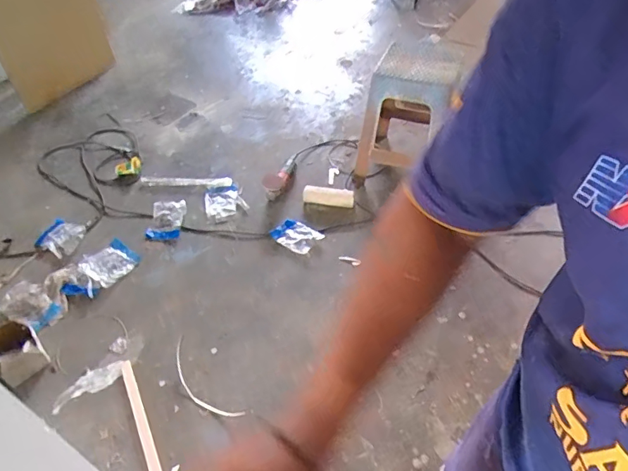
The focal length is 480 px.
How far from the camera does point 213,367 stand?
1.411 meters

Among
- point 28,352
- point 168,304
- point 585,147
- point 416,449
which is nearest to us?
point 585,147

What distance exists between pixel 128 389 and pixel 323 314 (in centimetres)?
63.2

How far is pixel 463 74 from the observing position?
1.578m

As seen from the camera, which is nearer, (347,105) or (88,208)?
(88,208)

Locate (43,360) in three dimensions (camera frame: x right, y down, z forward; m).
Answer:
(-0.827, 0.381, 1.425)

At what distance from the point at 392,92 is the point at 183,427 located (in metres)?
1.239

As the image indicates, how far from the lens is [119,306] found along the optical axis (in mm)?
1594

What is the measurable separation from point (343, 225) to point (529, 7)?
4.923 feet

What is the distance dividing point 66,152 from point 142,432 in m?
1.204

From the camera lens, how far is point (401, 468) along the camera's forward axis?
1.207m

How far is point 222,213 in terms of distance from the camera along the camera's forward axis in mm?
1853

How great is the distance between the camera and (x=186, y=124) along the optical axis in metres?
2.196

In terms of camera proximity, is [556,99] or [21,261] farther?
[21,261]

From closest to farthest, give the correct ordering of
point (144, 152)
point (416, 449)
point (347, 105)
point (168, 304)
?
point (416, 449) → point (168, 304) → point (144, 152) → point (347, 105)

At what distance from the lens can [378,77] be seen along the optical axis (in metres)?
1.663

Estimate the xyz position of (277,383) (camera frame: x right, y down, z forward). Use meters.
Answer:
(-0.104, 0.420, 1.346)

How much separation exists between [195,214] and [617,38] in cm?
172.0

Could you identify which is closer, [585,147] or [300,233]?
[585,147]

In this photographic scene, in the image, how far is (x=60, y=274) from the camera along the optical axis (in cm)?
166.6

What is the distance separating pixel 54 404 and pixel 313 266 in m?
0.891

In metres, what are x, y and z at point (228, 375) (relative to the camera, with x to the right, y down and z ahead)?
(-0.251, 0.411, 1.387)

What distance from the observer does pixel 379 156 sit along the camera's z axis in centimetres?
193.3
